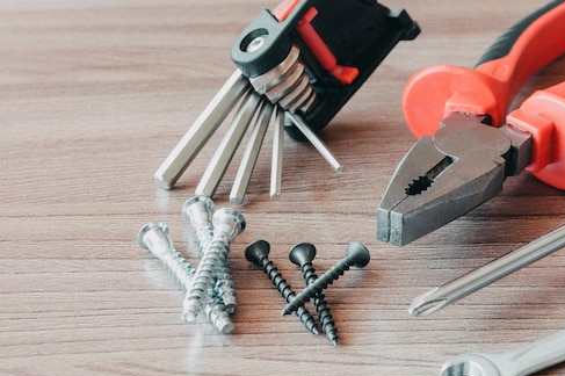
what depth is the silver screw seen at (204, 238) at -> 0.509m
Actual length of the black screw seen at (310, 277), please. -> 0.037m
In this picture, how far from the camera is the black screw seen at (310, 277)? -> 0.491m
